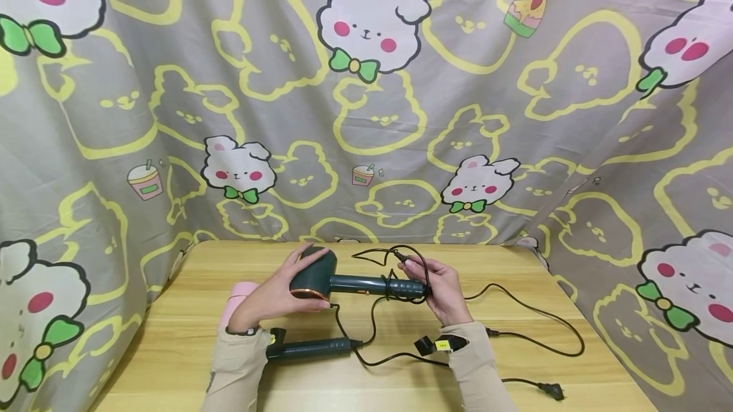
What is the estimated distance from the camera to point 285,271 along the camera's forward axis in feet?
1.47

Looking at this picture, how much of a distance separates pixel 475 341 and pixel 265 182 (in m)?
0.57

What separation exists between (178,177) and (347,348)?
58.4 centimetres

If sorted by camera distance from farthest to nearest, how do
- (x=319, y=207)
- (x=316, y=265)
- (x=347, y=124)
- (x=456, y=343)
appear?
(x=319, y=207), (x=347, y=124), (x=316, y=265), (x=456, y=343)

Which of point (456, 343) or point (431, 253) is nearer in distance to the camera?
point (456, 343)

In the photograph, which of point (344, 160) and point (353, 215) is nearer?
point (344, 160)

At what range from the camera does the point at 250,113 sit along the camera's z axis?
544 millimetres

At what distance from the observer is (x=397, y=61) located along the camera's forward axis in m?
0.52

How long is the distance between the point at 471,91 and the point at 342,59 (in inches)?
10.97

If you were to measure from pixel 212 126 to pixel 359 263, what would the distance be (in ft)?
1.62

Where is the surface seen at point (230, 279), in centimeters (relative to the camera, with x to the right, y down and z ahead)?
(-34.1, 20.3, 66.8)

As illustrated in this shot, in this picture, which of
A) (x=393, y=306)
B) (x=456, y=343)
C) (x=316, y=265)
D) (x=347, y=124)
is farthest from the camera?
(x=393, y=306)

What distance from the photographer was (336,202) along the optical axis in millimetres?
718

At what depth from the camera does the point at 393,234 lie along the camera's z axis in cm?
79.6

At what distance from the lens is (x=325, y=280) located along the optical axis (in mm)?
467

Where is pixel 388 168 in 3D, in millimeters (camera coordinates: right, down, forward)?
(53, -103, 643)

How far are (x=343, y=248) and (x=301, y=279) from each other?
32.3 centimetres

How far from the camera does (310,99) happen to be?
1.808 ft

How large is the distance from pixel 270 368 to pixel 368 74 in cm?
65.0

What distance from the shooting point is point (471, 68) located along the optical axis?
0.53 metres

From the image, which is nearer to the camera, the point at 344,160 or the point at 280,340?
the point at 280,340

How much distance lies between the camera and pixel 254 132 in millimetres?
572

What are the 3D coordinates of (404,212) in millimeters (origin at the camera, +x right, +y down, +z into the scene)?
(106, 18, 740)
